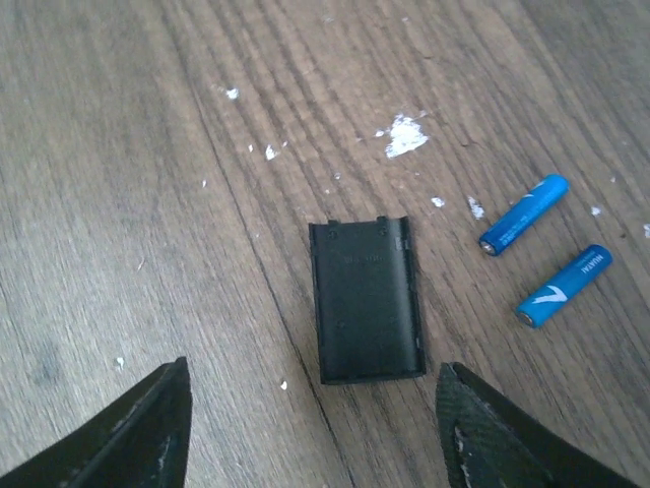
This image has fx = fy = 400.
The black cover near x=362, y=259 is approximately 1.6 in in width.
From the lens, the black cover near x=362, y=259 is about 6.4 in away.
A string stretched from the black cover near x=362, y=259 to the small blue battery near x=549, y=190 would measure 3.2 in.
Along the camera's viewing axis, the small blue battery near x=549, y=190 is 6.3 in out.
